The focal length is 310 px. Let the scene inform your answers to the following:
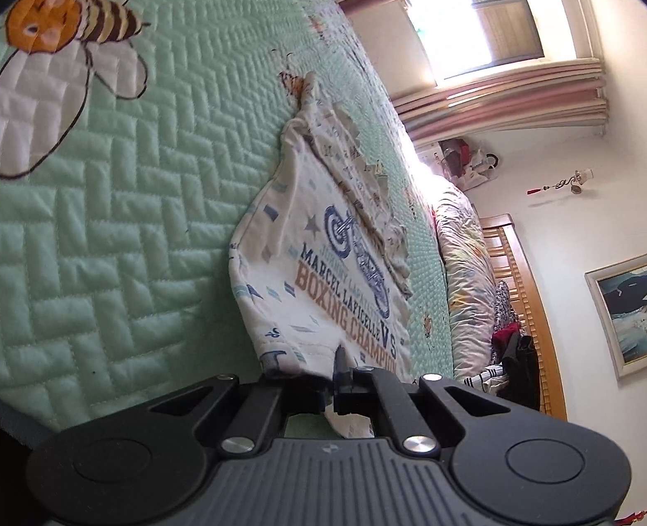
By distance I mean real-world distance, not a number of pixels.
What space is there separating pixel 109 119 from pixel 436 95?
2.620 metres

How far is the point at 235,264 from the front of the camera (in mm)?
162

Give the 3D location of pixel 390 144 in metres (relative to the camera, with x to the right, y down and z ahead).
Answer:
(0.202, -0.365, 0.890)

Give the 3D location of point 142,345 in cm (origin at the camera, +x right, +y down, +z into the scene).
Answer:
(-7.6, 3.4, 11.1)

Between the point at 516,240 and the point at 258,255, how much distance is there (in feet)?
6.907

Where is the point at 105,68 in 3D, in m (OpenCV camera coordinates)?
(-0.115, -0.105, 0.108)

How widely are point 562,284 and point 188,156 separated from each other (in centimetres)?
214.4

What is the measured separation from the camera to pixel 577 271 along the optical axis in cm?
153.4

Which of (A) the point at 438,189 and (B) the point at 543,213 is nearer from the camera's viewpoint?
(A) the point at 438,189

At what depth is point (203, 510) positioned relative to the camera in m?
0.040

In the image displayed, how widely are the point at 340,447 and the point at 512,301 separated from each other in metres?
1.870

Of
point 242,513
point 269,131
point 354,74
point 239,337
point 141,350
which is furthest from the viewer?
point 354,74

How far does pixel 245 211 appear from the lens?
0.636 ft

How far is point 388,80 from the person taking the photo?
2.180 m

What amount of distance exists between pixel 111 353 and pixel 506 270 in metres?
2.035

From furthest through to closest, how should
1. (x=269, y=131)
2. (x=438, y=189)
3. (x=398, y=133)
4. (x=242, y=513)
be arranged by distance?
(x=438, y=189) > (x=398, y=133) > (x=269, y=131) > (x=242, y=513)

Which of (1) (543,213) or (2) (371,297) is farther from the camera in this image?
(1) (543,213)

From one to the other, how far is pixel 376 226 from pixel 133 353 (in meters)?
0.394

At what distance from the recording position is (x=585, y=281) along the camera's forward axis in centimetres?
146.4

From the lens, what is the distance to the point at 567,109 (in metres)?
1.828

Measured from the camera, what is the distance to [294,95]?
32.3 centimetres

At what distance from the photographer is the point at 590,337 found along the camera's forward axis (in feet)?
4.179

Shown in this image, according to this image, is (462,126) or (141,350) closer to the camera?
(141,350)
